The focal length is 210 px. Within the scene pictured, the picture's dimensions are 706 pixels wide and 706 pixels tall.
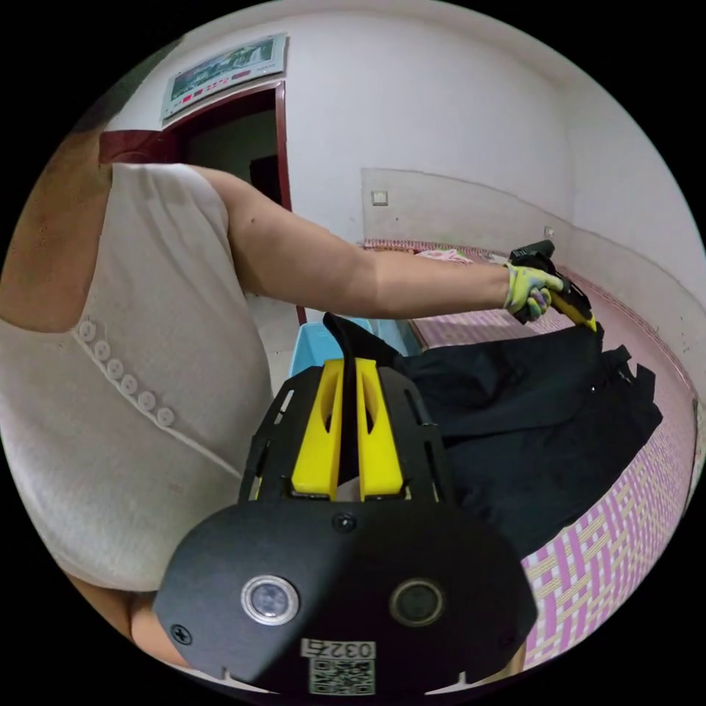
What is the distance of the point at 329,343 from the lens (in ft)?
4.429
